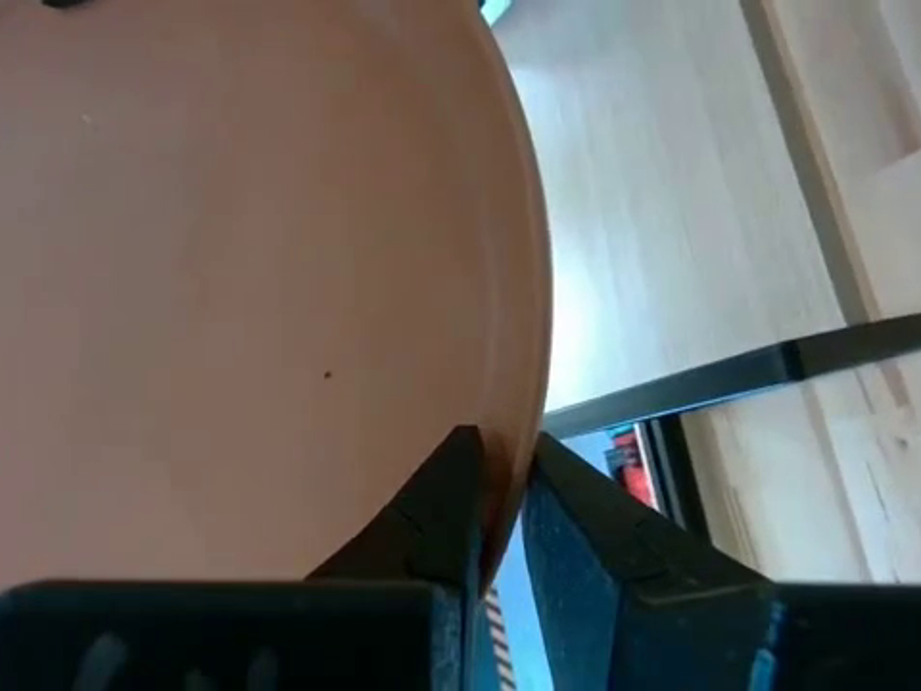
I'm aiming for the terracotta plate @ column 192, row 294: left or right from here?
Horizontally, the terracotta plate @ column 192, row 294 is offset from the gripper to the left.
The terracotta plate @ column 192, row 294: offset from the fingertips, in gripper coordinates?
Using the gripper's own axes, the move from the fingertips to the terracotta plate @ column 192, row 294 is 6.5 cm left, 2.2 cm up and 3.1 cm forward.
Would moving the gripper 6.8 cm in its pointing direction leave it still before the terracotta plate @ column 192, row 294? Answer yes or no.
no
